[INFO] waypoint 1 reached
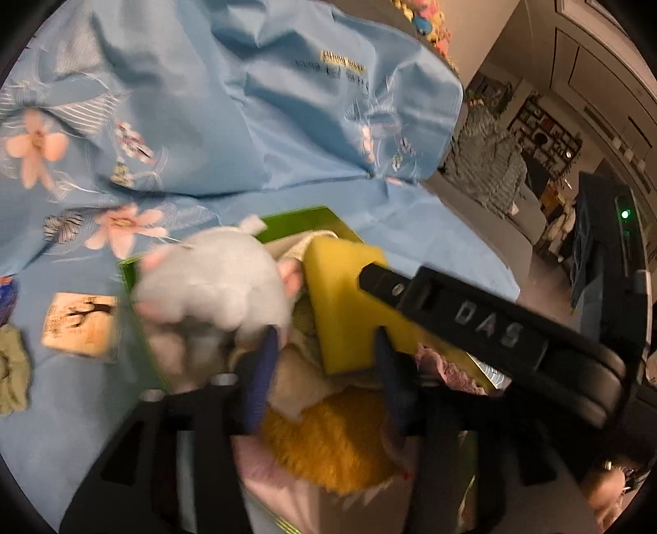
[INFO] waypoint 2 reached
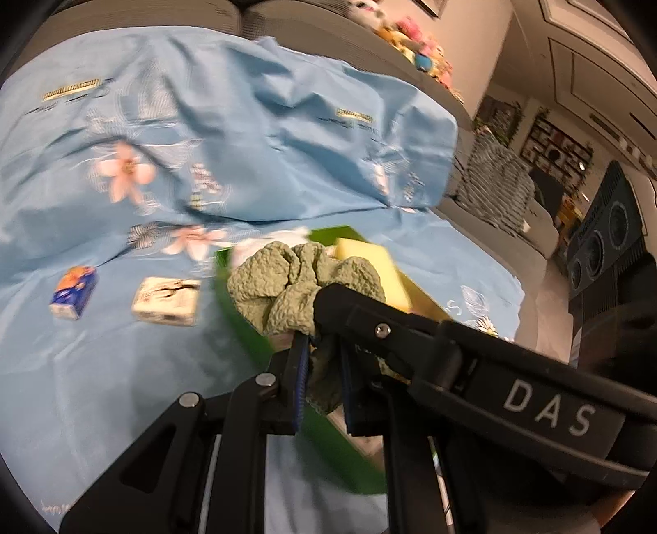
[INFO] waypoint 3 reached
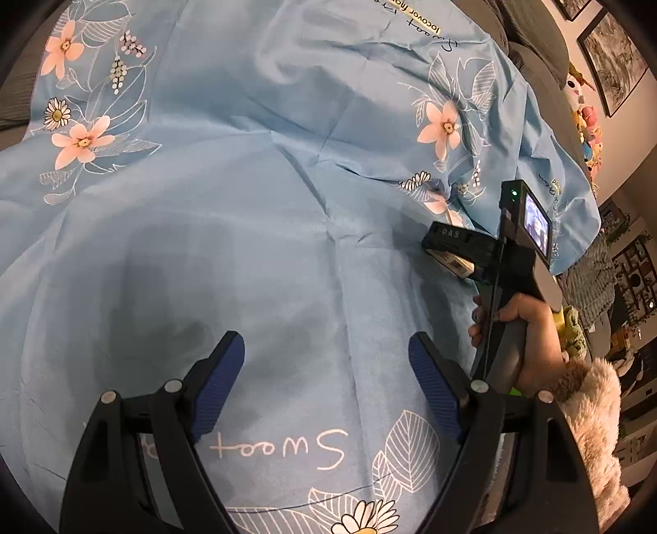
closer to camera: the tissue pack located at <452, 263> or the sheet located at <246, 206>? The sheet
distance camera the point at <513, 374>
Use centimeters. 14.1 cm
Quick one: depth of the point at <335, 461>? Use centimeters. 13.5 cm
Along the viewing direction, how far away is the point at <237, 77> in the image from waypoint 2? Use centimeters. 29.7 cm
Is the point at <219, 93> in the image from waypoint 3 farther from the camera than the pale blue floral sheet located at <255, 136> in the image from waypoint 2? No
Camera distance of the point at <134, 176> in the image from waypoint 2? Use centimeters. 24.6 cm
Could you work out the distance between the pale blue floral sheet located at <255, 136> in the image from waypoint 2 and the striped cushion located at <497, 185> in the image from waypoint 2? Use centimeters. 116.5 cm
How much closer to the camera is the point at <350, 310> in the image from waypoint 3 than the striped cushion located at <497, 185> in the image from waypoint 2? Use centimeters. 78.1 cm
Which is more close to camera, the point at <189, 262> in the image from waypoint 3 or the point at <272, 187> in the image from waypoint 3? The point at <189, 262> in the image from waypoint 3
